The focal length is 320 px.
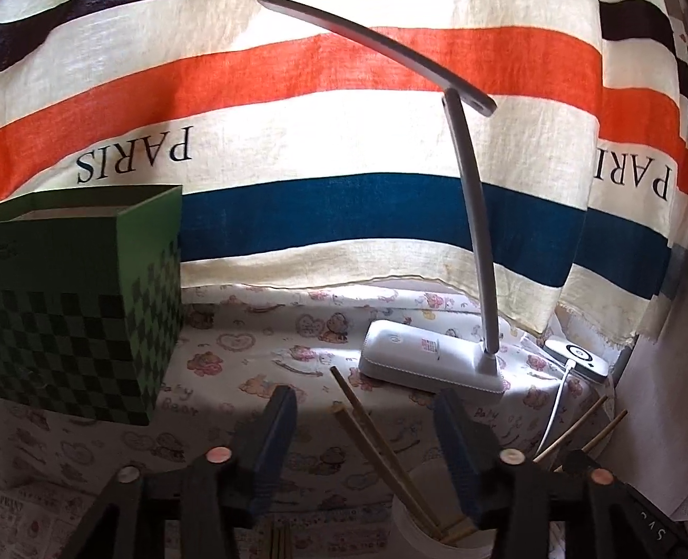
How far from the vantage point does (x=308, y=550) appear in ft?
0.71

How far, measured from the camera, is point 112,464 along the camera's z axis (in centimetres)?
18.9

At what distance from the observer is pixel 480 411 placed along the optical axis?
0.835 feet

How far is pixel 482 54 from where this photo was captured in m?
0.20

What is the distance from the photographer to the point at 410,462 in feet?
0.87

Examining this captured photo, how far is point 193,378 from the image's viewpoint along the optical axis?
218mm

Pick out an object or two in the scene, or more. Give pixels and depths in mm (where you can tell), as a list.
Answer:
- white charger puck (578, 359): 313 mm
- green checkered box (69, 306)
- white cup (436, 548): 152 mm
- striped cloth (312, 116): 255 mm
- white desk lamp (433, 364): 255 mm

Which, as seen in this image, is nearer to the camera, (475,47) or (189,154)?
(475,47)

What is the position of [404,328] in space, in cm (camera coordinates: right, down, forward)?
(5.8, 4.7, 30.8)

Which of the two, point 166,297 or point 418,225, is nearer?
point 166,297

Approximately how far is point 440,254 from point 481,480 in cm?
25.4

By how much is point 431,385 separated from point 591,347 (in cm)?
32.0

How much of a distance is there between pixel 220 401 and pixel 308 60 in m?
0.29

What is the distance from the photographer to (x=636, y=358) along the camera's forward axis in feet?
0.95

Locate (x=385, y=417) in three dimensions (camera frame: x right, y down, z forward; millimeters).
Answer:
(31, 105, 232)

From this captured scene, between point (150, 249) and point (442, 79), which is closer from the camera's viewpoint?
point (150, 249)

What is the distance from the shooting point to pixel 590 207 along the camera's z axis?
0.847ft

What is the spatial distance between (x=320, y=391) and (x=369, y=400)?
0.04 meters
